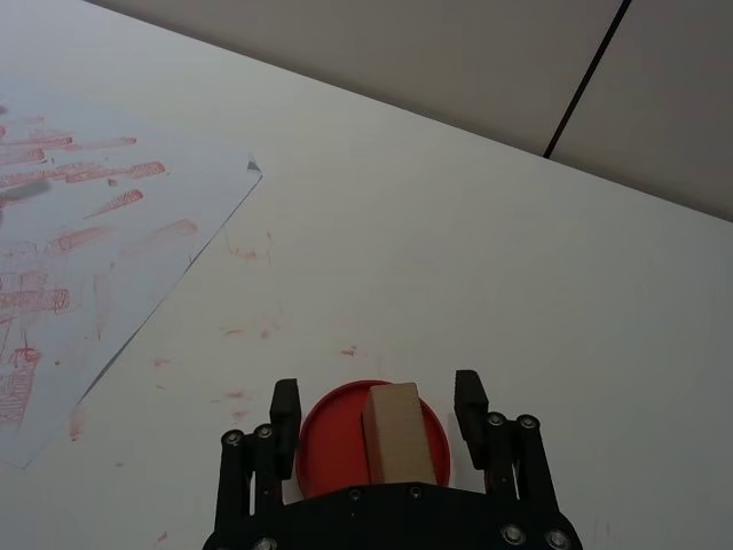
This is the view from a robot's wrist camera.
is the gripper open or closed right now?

the gripper is open, with its two fingers spread apart.

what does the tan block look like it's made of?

it looks like it's made of wood.

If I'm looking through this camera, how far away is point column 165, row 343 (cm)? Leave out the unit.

21.7

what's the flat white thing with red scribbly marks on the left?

it's a sheet of paper with red marks drawn on it.

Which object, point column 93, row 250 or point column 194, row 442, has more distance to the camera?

point column 93, row 250

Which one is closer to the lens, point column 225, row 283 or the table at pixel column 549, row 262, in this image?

point column 225, row 283

